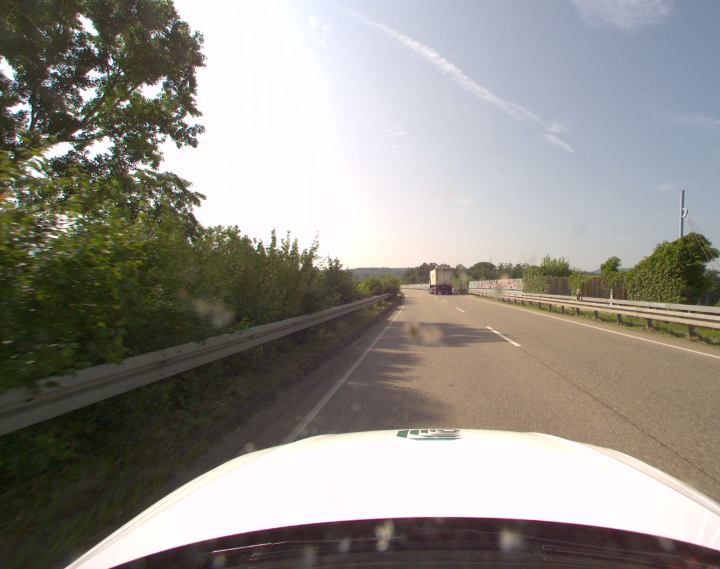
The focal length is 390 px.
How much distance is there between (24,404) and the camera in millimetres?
3077

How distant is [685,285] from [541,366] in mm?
12558

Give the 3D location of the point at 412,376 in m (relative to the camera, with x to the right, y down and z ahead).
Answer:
(0.92, 1.53, 6.45)

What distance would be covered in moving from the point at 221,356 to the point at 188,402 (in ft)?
2.13

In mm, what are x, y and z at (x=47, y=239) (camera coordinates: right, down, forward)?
(-2324, -342, 3384)

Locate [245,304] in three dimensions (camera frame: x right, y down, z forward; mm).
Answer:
(-1937, 348, 7238)

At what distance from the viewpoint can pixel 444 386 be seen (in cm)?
572

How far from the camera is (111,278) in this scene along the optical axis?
341 cm

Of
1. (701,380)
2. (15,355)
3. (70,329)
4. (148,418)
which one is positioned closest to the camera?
(15,355)

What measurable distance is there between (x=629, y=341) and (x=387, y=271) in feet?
81.4

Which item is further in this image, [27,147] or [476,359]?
[476,359]

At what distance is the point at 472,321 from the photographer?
15.9 meters

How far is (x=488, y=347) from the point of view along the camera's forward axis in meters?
9.06

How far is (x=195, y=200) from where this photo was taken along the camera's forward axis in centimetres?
3524

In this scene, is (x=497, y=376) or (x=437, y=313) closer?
(x=497, y=376)

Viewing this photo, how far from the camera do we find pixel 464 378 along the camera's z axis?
243 inches

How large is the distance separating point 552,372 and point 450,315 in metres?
12.6

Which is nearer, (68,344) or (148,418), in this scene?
(68,344)

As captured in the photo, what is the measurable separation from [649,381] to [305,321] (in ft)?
22.0

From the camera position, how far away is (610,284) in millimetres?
19921

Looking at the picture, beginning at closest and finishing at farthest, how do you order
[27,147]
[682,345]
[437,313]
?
[27,147] → [682,345] → [437,313]

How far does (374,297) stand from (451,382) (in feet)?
51.5

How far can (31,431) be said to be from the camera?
317 cm
